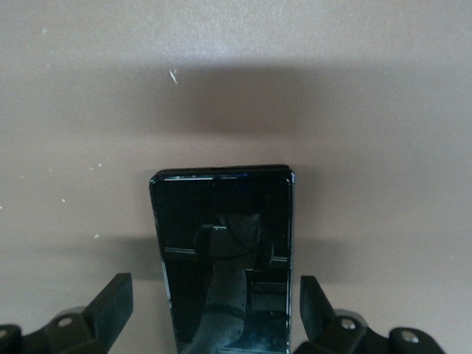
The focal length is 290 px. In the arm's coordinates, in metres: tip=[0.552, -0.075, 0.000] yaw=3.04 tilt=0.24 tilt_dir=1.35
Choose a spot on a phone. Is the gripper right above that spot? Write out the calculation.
Phone: pixel (224, 254)
Going straight down, the gripper lands at: (219, 282)
Offset right in the picture ≈ 0.004 m
Offset up in the picture ≈ 0.022 m
Picture right, in the arm's axes = (cos(yaw), sin(yaw)) = (cos(3.04), sin(3.04)) = (-0.995, 0.101)
Picture up, in the arm's axes = (-sin(yaw), cos(yaw)) = (-0.101, -0.995)
Move = offset right × picture right + offset up × picture up = 0.004 × (-0.995, 0.101) + 0.022 × (-0.101, -0.995) = (-0.006, -0.021) m
Goal = tip + move = (0.552, -0.075) + (-0.006, -0.021) = (0.546, -0.096) m
Length of the move = √((-0.006)² + (-0.021)²) = 0.022 m
Lined up (within 0.02 m)? 0.022 ≥ 0.02, so no
